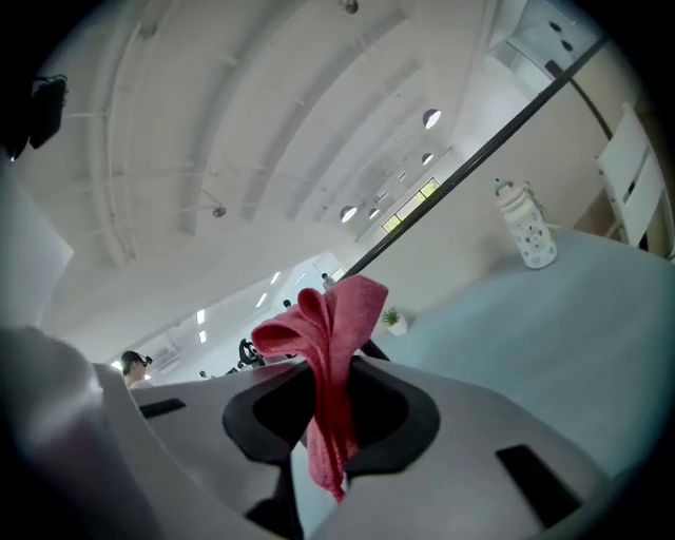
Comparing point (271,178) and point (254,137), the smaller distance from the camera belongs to point (254,137).
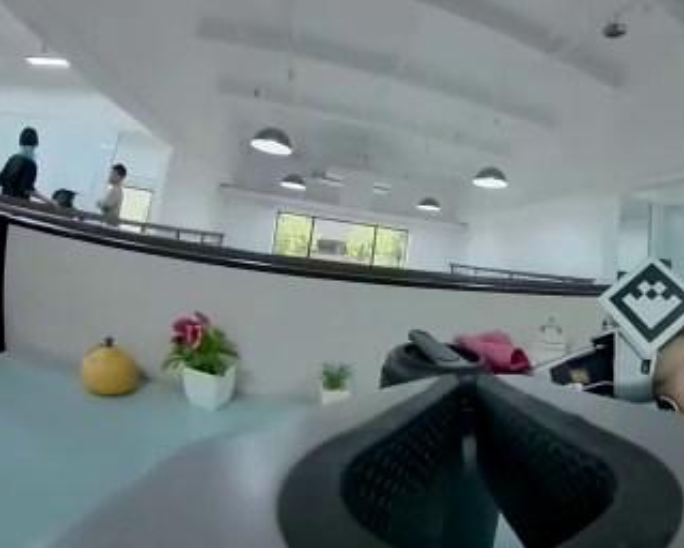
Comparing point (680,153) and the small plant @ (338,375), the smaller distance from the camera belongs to the small plant @ (338,375).
